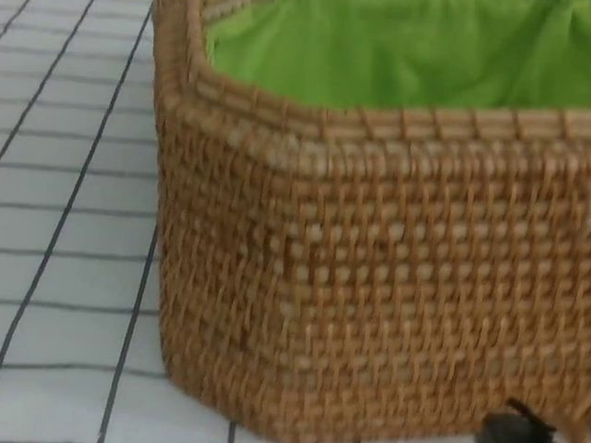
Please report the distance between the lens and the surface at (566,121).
27.6 centimetres

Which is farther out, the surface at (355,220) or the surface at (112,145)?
The surface at (112,145)

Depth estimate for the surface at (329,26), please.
39.3 centimetres

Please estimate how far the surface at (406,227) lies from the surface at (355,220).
1.7 centimetres

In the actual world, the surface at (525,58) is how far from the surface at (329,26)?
9.9 centimetres

